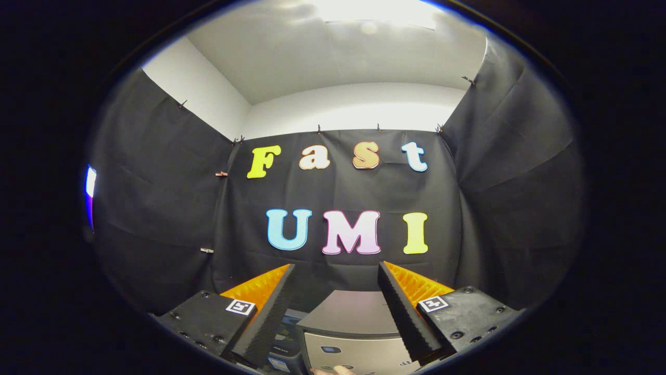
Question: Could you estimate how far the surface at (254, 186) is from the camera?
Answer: 120cm

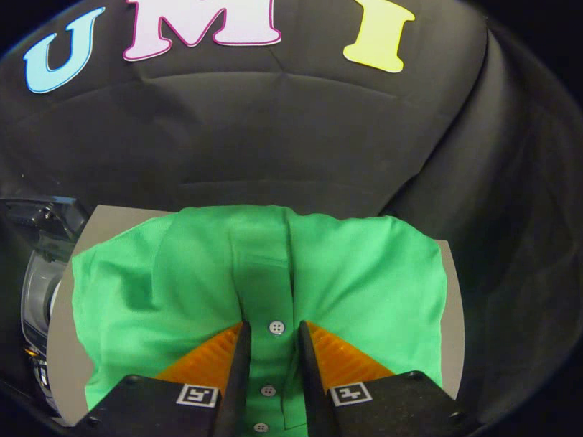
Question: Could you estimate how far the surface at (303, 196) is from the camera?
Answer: 75cm

